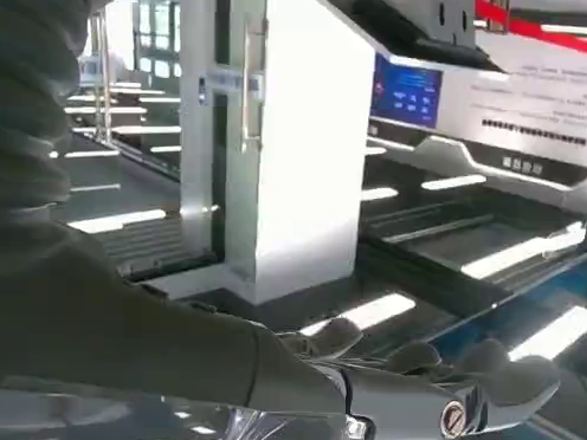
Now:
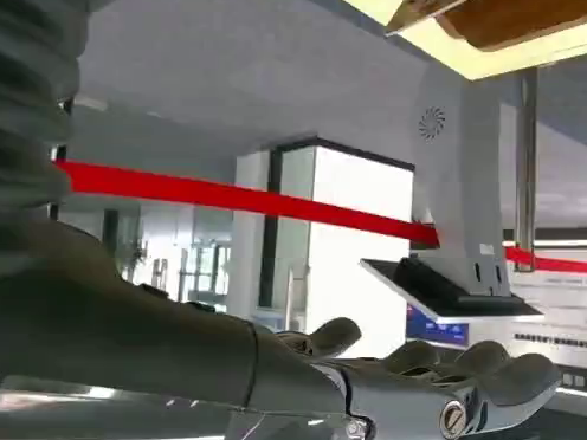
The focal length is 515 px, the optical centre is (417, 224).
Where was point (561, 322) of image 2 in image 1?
[529, 111]
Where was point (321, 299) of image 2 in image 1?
[280, 59]
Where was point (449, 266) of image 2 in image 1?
[410, 4]
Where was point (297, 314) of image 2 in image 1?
[256, 72]
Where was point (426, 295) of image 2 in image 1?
[383, 33]
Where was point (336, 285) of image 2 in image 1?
[298, 47]
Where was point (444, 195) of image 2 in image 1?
out of view
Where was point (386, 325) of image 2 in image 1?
[351, 95]
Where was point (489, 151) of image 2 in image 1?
out of view
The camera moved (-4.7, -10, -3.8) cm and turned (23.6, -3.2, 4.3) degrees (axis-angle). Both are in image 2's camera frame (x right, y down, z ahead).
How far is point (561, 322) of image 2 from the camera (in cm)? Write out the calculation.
Match in image 1: (529, 111)
Lens distortion: small
Without the rotation = (529, 111) rotated by (-23.6, 3.2, -4.3) degrees = (558, 317)
Parallax in y = 317 - 322 = -5 px, too small to triangulate
Depth by eye ≈ 736.1 cm
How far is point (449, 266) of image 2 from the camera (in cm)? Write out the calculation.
Match in image 1: (410, 4)
Lens distortion: small
Without the rotation = (410, 4) rotated by (-23.6, 3.2, -4.3) degrees = (431, 228)
Parallax in y = 228 - 266 = -38 px
Pixels from centre = 228 - 224 = 4 px
Depth = (focal length * move down - pixels from centre * move ahead) / parallax = (515 * (-10) - 4 * (-3.8)) / (-38) = (-5150 - (-15.2)) / (-38) = -5134.8 / (-38) = 135.1 cm
